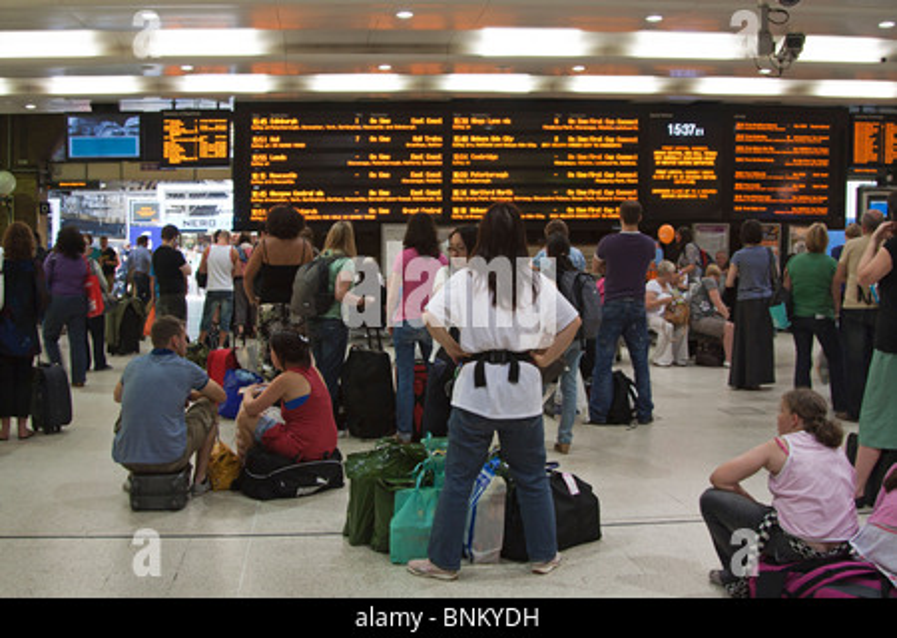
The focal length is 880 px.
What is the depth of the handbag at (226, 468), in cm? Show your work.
Edges: (226, 444), (215, 491)
Real size ≈ 29.1 cm
Size in pixels = √((226 − 215)² + (491 − 444)²) = 48 px
Distance from the camera = focal length × real size ÷ size in pixels = 880 × 29.1 ÷ 48 = 533.5 cm
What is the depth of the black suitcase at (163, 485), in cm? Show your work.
Edges: (128, 496), (191, 486)
Real size ≈ 35.5 cm
Size in pixels = √((191 − 128)² + (496 − 486)²) = 64 px
Distance from the camera = focal length × real size ÷ size in pixels = 880 × 35.5 ÷ 64 = 488.1 cm
